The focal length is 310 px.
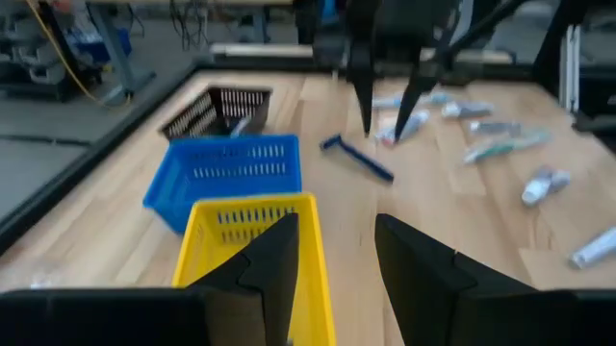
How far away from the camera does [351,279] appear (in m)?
0.29

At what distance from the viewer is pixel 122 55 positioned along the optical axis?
8.073ft

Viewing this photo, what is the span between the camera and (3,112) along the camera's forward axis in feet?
7.53

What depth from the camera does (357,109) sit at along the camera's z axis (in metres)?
0.55

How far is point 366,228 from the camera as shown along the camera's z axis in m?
0.34

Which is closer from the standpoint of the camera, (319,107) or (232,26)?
(319,107)

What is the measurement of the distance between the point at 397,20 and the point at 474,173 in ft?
0.76

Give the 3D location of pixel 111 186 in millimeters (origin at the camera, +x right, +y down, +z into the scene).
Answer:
(-256, 14, 397)

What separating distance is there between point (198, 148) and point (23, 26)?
2728 mm

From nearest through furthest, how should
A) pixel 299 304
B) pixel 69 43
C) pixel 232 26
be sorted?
pixel 299 304
pixel 69 43
pixel 232 26

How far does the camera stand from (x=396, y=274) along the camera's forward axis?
0.09 meters

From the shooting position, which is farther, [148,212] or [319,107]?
[319,107]

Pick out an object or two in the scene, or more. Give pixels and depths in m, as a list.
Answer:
- dark blue razor (369, 164): 0.410 m

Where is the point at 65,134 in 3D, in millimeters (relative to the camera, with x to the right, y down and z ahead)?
(-1643, -281, 2070)

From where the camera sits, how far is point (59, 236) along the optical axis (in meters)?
0.33

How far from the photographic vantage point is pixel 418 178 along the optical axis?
0.40 meters

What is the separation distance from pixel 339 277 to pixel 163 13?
15.296 feet

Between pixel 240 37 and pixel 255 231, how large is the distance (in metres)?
3.29
